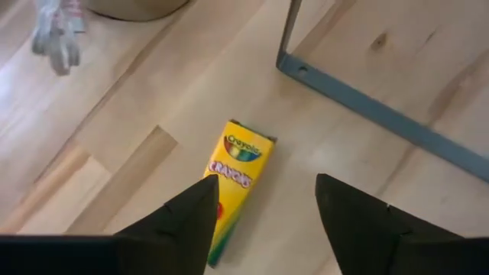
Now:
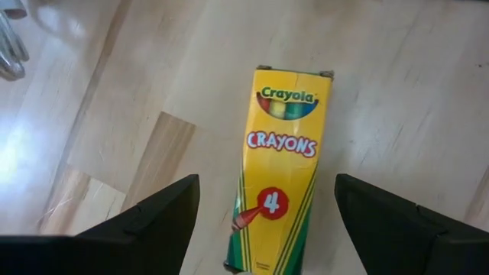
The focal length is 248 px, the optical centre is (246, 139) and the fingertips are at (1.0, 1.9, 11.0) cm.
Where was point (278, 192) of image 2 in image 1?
[220, 206]
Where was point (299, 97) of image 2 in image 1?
[250, 148]
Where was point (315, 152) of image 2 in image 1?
[249, 185]
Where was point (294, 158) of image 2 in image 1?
[235, 186]
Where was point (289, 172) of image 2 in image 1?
[229, 194]
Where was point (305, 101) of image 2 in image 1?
[253, 152]
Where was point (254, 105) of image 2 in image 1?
[221, 143]
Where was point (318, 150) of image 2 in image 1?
[252, 185]
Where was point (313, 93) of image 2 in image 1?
[259, 148]
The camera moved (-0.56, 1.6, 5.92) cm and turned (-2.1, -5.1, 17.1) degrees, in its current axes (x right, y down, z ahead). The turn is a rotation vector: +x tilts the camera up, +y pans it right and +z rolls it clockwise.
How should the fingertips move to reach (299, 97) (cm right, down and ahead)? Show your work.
Match in image 1: (250, 148)
Lens distortion: small
Without the rotation = (250, 148) rotated by (2.1, 5.1, -17.1) degrees = (273, 134)
Shift in y = 134 - 97 = 37 px
Pixels from centre = 134 - 139 = -5 px
Depth = (focal length * move down - pixels from centre * move ahead) / shift = (248 * 1.6 - (-5) * 5.92) / 37 = (396.8 - (-29.6)) / 37 = 426.4 / 37 = 11.5 cm
Right of the camera = (x - centre x) * depth / focal length = (299 - 246) * 11.5 / 248 = 2.5 cm
Down from the camera = (y - centre y) * depth / focal length = (97 - 139) * 11.5 / 248 = -1.9 cm
Offset = (right, down, depth) - fingertips = (2.5, -1.9, 11.5) - (1.0, 1.9, 11.0) = (1.5, -3.8, 0.5) cm
Between the fingers? no
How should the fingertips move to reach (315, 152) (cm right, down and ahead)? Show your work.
Match in image 1: (249, 185)
Lens distortion: small
Without the rotation = (249, 185) rotated by (2.1, 5.1, -17.1) degrees = (283, 170)
Shift in x = 283 - 315 = -32 px
Pixels from centre = 283 - 246 = 37 px
Depth = (focal length * move right - pixels from centre * move ahead) / shift = (248 * (-0.56) - 37 * 5.92) / (-32) = (-138.88 - 219.04) / (-32) = -357.92 / (-32) = 11.2 cm
Right of the camera = (x - centre x) * depth / focal length = (315 - 246) * 11.2 / 248 = 3.1 cm
Down from the camera = (y - centre y) * depth / focal length = (152 - 139) * 11.2 / 248 = 0.6 cm
Offset = (right, down, depth) - fingertips = (3.1, 0.6, 11.2) - (1.0, 1.9, 11.0) = (2.1, -1.3, 0.2) cm
Between the fingers? maybe
